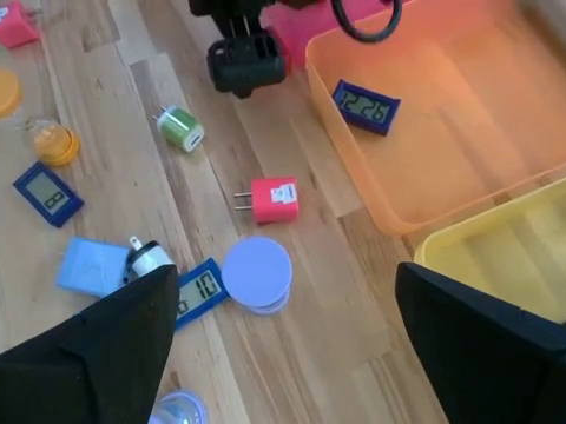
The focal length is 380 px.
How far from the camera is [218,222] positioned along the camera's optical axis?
350 mm

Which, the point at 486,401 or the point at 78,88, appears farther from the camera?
the point at 78,88

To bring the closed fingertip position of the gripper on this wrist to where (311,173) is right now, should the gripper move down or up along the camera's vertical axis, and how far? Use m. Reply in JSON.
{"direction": "up", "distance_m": 0.055}

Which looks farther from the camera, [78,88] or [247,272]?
[78,88]

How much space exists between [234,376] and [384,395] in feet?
0.393

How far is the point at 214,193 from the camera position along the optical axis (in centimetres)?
35.9

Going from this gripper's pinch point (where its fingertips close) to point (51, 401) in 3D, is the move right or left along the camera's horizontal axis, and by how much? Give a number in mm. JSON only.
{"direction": "left", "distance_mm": 34}

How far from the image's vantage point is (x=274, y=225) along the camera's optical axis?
34.7cm

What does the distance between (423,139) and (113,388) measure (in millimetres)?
361

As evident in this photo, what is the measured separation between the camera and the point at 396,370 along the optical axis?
1.010 ft

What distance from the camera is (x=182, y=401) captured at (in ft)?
0.978

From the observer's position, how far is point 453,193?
354 millimetres

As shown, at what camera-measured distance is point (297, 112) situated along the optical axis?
38.5 cm

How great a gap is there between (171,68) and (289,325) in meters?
0.294

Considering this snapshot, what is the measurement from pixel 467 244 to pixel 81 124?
0.392 metres

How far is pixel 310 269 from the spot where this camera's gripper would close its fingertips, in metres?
0.228

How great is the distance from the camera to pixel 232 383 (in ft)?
1.002

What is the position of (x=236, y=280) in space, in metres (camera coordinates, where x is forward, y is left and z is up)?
(0.233, 0.029, -0.042)

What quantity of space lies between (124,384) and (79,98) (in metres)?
0.410

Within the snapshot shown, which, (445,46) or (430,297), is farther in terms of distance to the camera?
(445,46)

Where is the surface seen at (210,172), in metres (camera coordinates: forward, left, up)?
(0.365, 0.071, 0.038)

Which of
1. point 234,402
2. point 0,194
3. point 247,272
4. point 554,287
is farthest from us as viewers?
point 0,194

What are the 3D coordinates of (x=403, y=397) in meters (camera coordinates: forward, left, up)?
(0.301, -0.093, -0.144)

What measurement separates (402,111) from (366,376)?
247mm

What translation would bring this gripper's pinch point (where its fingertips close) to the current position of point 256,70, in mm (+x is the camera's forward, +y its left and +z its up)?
(173, 23, 124)

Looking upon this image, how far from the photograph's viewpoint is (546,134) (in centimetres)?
36.9

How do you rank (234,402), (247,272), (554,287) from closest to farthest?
(247,272) < (234,402) < (554,287)
